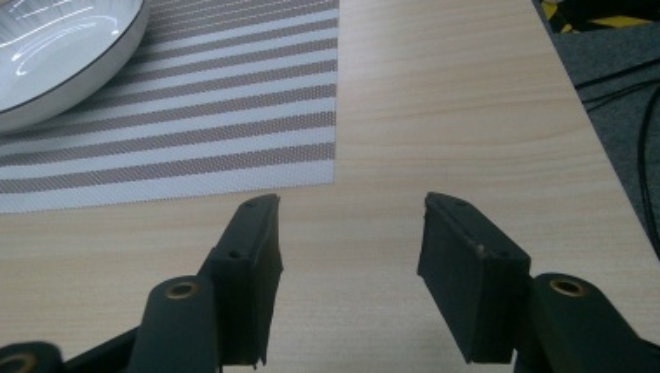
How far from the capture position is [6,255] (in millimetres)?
200

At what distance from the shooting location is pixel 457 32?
0.753ft

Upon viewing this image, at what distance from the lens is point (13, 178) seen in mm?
235

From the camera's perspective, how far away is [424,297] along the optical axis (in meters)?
0.145

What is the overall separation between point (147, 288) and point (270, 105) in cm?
12.0

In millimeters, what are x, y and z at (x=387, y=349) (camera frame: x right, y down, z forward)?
(21, 59, 137)

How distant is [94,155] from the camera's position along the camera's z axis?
0.759 feet

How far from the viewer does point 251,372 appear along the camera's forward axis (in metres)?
0.141

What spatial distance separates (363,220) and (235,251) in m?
0.101

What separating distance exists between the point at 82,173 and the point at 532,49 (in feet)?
0.881

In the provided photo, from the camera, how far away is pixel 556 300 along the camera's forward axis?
0.210 feet

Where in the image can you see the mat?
[164, 117]

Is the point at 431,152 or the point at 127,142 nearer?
the point at 431,152

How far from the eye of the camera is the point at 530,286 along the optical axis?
7.0 cm

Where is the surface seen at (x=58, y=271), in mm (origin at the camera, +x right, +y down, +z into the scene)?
(-139, 43, 187)

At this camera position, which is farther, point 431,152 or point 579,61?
point 579,61

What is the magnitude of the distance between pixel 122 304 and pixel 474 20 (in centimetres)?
24.7

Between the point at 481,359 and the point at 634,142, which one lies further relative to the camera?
the point at 634,142
